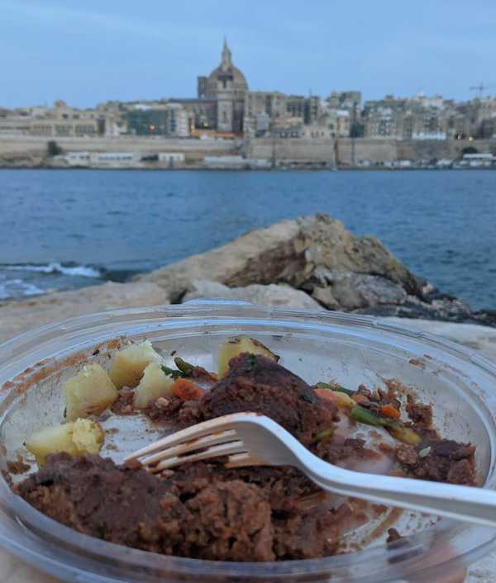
the potato piece located at (x=66, y=439) span = 2.9cm
the fork tine located at (x=183, y=437) - width = 0.4cm
the minced meat located at (x=186, y=508) size along longest axis = 10.0cm
the fork tine located at (x=183, y=437) observed depth = 31.7cm
farthest of the minced meat located at (x=186, y=508) and the potato piece located at (x=66, y=439) = the potato piece
